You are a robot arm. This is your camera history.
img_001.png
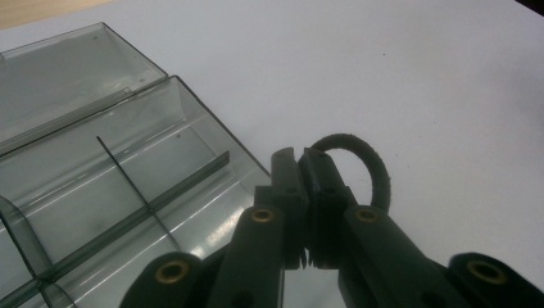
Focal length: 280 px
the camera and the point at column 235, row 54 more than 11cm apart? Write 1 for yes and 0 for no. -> 1
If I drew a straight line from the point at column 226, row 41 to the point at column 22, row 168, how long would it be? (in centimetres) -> about 19.4cm
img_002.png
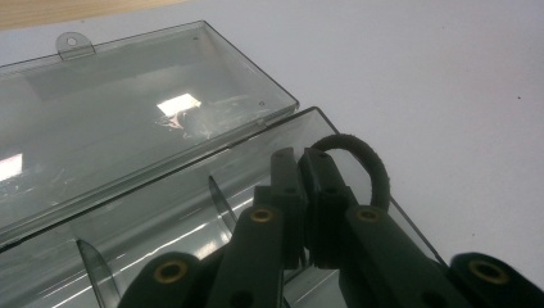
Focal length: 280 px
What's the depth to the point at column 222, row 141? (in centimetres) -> about 12.6cm
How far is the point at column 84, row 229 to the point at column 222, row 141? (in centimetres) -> about 6.6cm
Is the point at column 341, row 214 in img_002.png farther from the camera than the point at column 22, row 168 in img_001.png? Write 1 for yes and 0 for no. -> 0
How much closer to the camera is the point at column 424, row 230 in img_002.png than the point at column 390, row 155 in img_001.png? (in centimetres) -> 6.9cm
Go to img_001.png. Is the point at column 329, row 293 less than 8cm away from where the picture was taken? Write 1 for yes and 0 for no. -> 0
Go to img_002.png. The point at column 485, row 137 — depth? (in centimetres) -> about 21.8cm
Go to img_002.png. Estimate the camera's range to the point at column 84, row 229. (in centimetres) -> about 11.1cm
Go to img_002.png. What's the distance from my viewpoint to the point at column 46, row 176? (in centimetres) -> about 14.2cm
